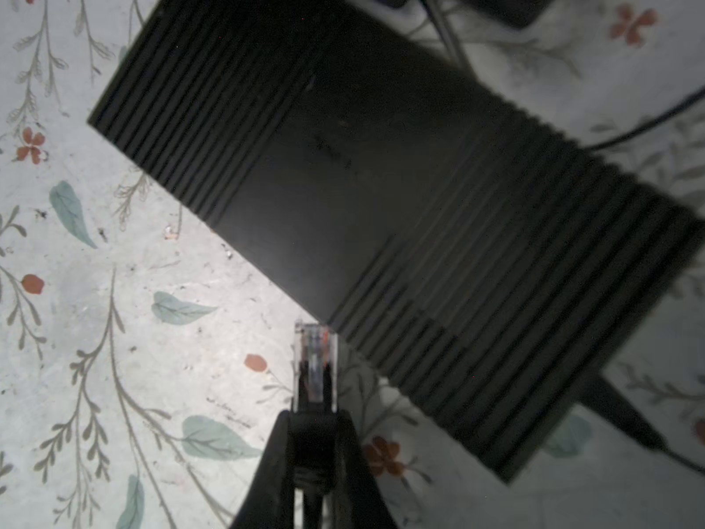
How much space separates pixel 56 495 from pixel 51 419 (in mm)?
28

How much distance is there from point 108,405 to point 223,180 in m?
0.096

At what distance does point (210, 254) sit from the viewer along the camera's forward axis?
102 mm

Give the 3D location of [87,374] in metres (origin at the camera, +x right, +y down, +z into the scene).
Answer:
(-0.104, 0.041, 0.105)

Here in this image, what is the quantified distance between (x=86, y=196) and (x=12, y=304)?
5.5 centimetres

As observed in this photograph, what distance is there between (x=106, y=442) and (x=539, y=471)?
0.148 meters

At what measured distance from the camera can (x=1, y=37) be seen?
0.359 ft

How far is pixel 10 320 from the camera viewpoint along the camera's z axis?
0.351 ft

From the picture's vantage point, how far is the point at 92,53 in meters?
0.106

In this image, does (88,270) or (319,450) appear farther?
(88,270)

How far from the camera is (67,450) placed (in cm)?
10.5

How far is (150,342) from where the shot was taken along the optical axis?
0.103 m

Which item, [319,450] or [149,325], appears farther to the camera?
[149,325]

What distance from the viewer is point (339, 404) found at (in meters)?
0.099

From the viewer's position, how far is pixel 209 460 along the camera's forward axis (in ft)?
0.332

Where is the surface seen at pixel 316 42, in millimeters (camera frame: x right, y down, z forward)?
(-10, -56, 78)

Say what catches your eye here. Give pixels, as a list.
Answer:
- switch (411, 192)
- plug (315, 362)
